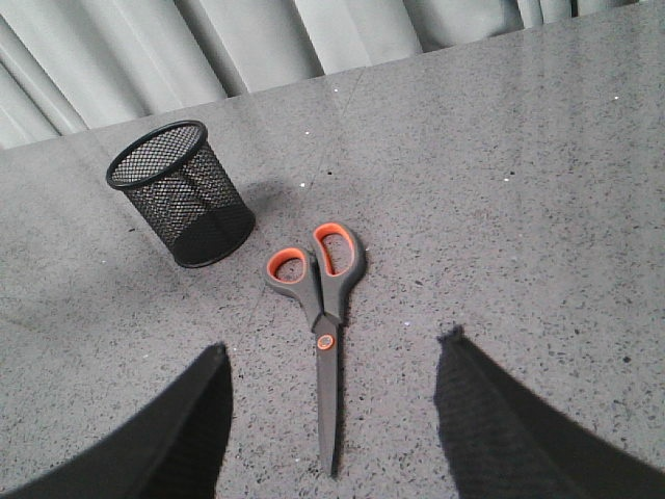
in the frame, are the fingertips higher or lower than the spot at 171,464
higher
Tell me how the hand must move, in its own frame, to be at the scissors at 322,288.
0.7 centimeters to the left, 8.6 centimeters down, 22.2 centimeters forward
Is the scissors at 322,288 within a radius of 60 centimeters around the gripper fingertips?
yes
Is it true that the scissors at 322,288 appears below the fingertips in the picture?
no
